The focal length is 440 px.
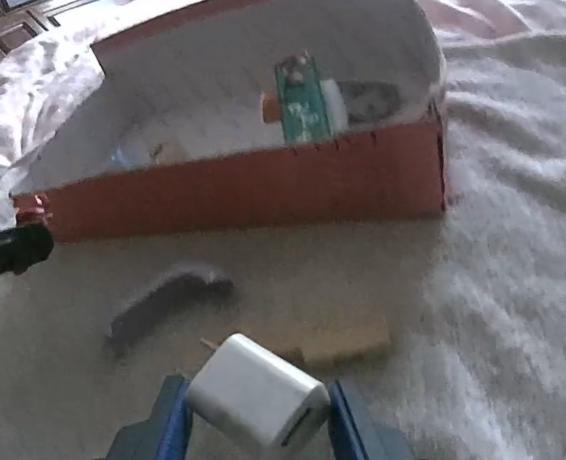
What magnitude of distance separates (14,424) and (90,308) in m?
0.08

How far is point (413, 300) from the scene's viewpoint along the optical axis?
16.9 centimetres

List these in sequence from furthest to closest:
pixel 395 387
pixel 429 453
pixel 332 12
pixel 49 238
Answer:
1. pixel 332 12
2. pixel 49 238
3. pixel 395 387
4. pixel 429 453

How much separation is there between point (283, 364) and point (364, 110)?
0.20 m

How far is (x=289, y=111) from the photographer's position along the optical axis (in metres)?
0.22

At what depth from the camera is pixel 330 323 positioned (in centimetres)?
17.3

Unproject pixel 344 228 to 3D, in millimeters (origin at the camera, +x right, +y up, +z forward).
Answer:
(30, 1, 210)

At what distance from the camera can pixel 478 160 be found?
0.22 meters

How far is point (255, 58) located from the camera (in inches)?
13.00

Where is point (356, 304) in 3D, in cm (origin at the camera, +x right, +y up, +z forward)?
(3.0, -3.0, 17.6)

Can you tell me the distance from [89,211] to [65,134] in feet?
0.36

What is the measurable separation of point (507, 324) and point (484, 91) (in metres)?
0.18

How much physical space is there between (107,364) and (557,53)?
14.64 inches

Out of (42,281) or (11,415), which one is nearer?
(11,415)

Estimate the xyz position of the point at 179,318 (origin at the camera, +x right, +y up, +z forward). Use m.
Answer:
(-0.049, -0.042, 0.199)

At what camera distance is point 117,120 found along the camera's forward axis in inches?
14.81

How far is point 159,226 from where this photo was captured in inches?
9.69

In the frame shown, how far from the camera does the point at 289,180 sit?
20.0cm

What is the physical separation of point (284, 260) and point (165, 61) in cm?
23.5

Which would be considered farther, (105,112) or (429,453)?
(105,112)

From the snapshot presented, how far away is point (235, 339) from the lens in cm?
11.2

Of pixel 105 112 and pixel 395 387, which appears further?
pixel 105 112

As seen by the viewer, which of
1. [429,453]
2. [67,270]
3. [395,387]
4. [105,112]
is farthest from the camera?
[105,112]
